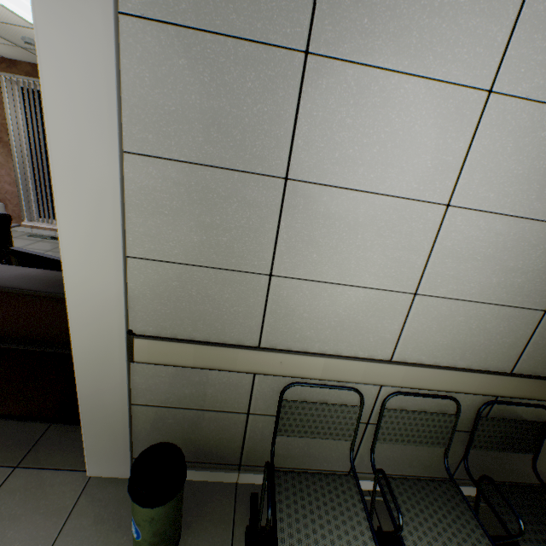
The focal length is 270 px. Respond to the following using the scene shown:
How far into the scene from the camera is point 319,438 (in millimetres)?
1890

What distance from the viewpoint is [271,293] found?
4.85 ft

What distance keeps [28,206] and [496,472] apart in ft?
28.4

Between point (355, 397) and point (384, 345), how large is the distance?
42 centimetres

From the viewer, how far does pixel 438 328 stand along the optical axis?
161 cm

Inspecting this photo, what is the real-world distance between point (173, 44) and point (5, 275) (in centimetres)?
184

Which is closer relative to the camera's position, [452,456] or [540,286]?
[540,286]

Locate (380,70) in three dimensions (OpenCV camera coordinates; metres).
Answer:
(0.45, -0.84, 1.14)

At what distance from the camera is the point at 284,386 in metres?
1.67

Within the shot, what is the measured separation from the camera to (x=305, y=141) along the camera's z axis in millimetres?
1219

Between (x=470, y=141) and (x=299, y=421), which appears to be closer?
(x=470, y=141)

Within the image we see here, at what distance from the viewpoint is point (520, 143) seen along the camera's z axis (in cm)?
126

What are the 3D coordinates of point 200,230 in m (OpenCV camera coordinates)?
(-0.36, -0.21, 1.34)

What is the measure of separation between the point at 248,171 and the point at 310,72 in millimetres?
466

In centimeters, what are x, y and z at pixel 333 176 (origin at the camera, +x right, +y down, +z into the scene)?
(28, -45, 128)

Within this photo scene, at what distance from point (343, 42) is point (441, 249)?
1058 mm

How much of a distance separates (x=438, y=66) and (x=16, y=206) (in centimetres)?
796

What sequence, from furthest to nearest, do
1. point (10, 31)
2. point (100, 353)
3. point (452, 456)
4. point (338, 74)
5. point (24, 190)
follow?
point (24, 190), point (10, 31), point (452, 456), point (100, 353), point (338, 74)

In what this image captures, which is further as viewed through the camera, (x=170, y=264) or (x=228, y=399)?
(x=228, y=399)

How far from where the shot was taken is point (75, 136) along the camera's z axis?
1146mm

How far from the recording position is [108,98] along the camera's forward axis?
3.62 ft

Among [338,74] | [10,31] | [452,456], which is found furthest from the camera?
[10,31]

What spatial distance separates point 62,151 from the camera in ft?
3.82
